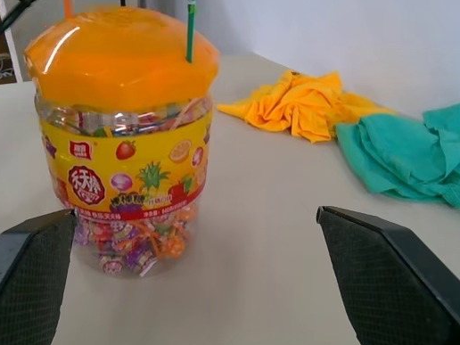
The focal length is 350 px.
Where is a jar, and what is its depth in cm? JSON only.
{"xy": [124, 108], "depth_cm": 22.7}
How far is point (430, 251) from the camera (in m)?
0.07
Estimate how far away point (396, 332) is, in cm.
6.8
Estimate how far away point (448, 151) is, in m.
0.47
